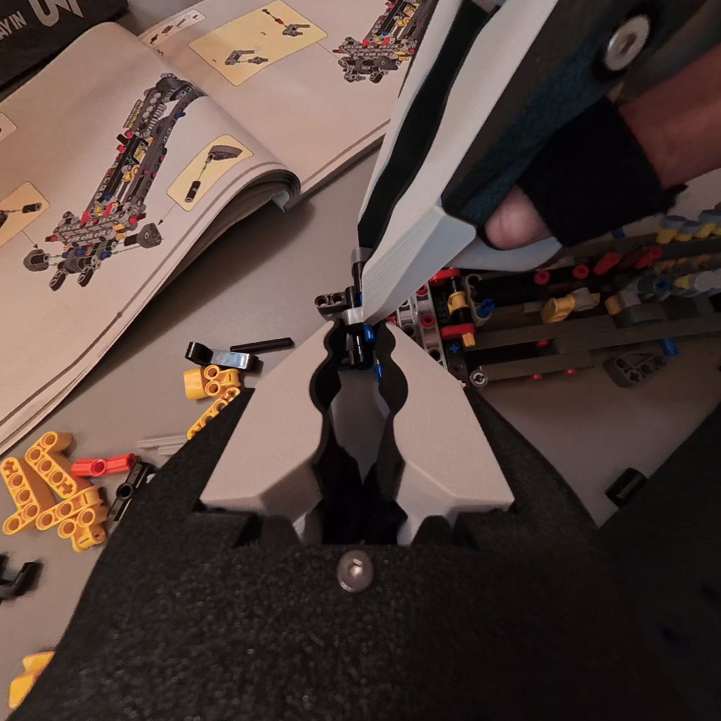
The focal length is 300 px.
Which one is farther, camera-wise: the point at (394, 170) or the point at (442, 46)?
The point at (394, 170)
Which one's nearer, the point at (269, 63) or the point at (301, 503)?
The point at (301, 503)
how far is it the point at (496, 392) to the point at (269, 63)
26.5 cm
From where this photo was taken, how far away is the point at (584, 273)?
13.9 cm
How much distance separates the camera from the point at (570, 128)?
6.6 cm
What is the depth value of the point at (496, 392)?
15.1 cm
